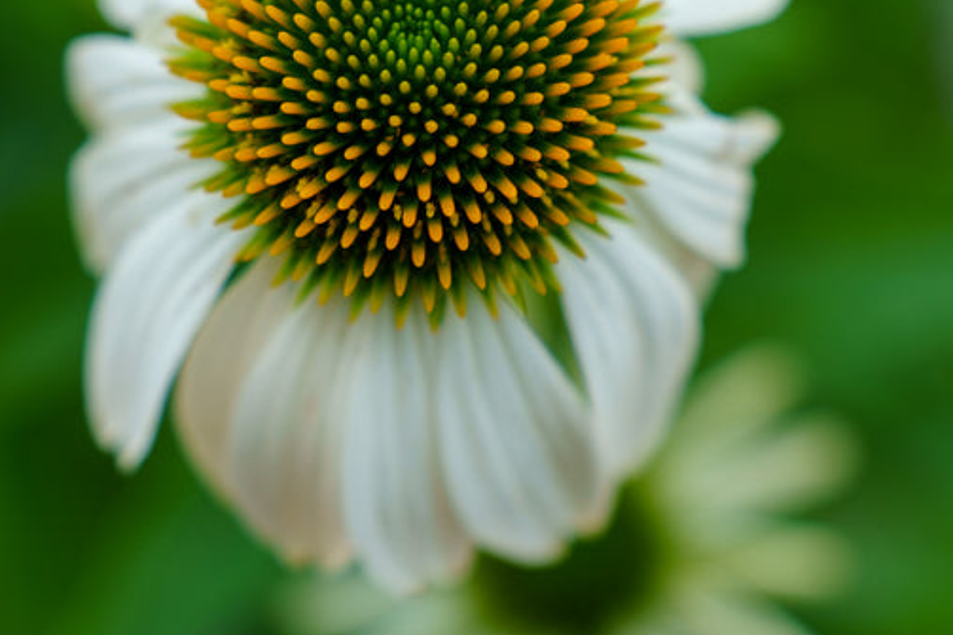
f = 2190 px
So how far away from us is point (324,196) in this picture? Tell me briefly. Close to 157 mm.
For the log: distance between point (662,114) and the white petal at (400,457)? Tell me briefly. Straight line: 31 mm.
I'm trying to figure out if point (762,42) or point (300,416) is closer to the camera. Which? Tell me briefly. Looks like point (300,416).
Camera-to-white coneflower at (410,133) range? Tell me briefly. Looks like 154 mm.
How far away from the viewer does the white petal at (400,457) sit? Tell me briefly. 156 mm, roughly.
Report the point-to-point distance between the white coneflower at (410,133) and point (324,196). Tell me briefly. Best guess: 8 mm.
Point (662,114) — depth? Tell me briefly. Somewhere near 160 mm.
